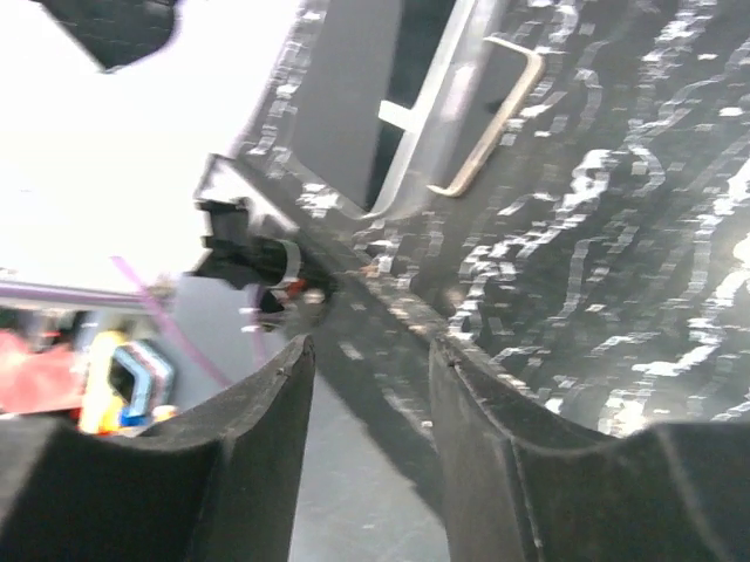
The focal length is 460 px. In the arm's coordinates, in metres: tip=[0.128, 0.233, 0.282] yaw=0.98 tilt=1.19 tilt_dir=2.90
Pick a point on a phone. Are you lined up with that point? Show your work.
Phone: pixel (513, 69)
Going straight down, the gripper lands at: (601, 364)
Error right in the picture ≈ -0.053 m
Error up in the picture ≈ 0.279 m
Picture right, in the arm's axes = (cos(yaw), sin(yaw)) = (cos(0.98), sin(0.98)) = (0.557, 0.830)
Picture up, in the arm's axes = (-sin(yaw), cos(yaw)) = (-0.830, 0.557)
Move = error right × picture right + error up × picture up = -0.053 × (0.557, 0.830) + 0.279 × (-0.830, 0.557) = (-0.261, 0.111) m
New position = tip + move = (0.128, 0.233) + (-0.261, 0.111) = (-0.133, 0.344) m
Length of the move = √((-0.261)² + 0.111²) = 0.284 m
Lined up (within 0.02 m)? 0.284 ≥ 0.02, so no
